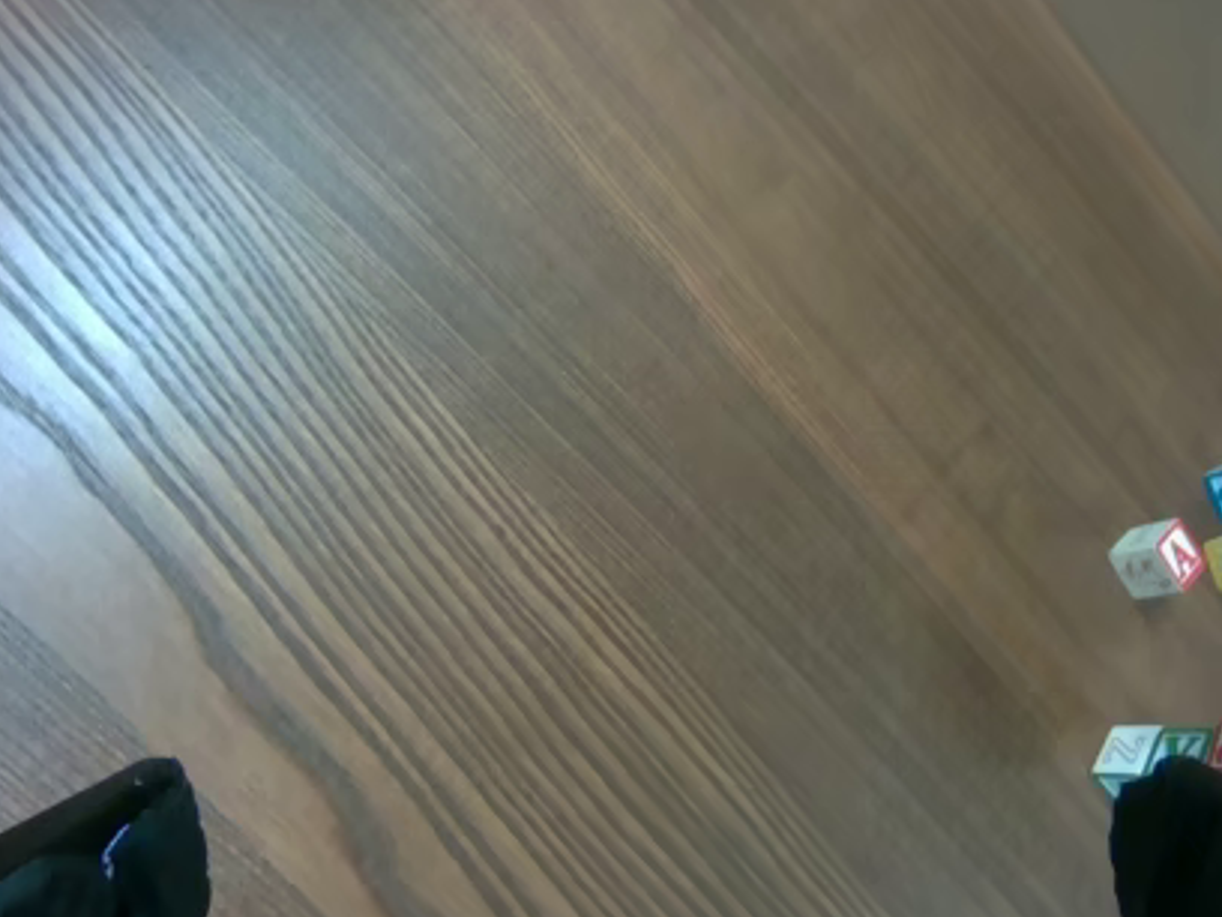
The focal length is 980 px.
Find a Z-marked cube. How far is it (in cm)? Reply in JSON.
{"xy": [1157, 552], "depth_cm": 49.9}
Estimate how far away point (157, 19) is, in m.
0.359
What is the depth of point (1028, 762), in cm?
45.7
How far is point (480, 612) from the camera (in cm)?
35.8
